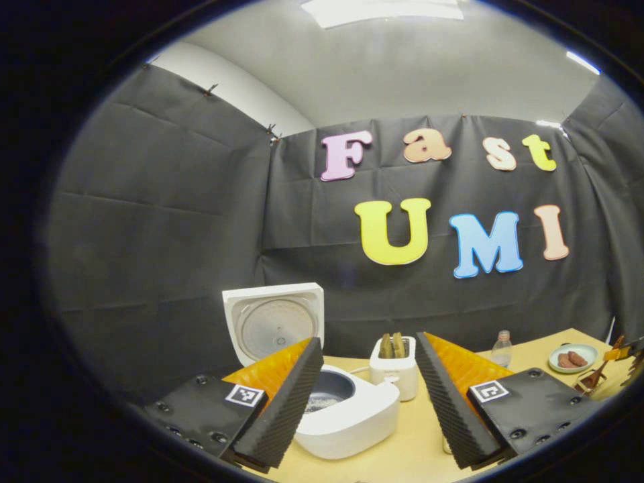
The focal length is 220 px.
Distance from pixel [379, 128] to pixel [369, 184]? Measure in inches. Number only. 16.7
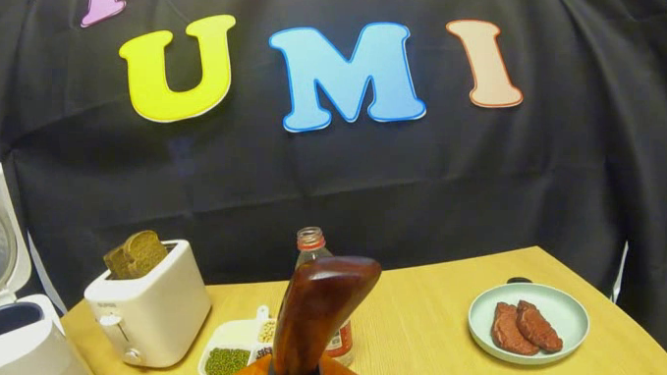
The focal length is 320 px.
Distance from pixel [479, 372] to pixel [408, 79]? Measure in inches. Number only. 28.8
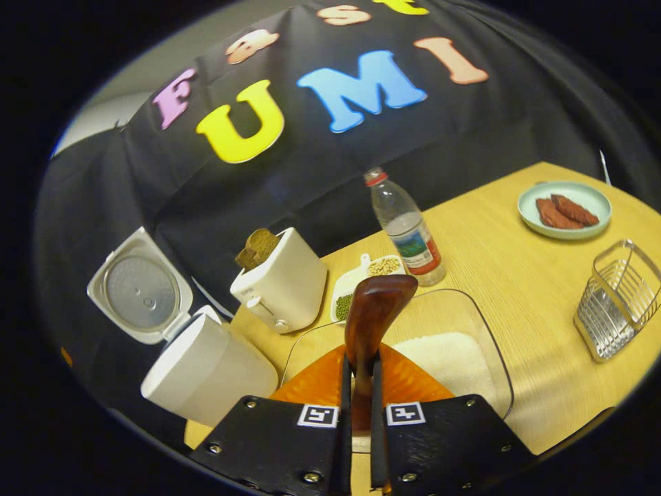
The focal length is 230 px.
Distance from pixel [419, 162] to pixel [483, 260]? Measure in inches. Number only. 18.2
